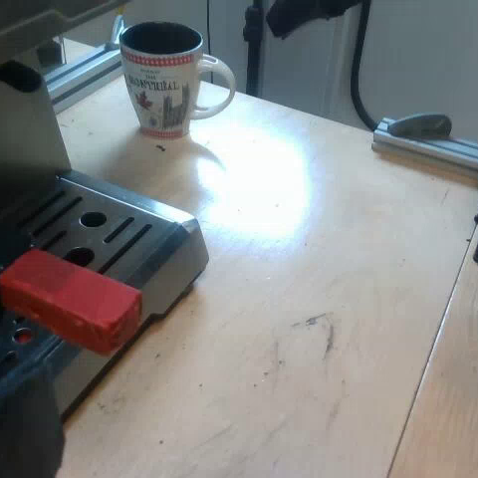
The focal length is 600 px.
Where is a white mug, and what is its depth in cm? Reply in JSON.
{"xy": [165, 60], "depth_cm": 57.9}
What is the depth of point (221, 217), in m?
0.555
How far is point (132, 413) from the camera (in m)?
0.391
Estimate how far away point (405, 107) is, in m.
1.503
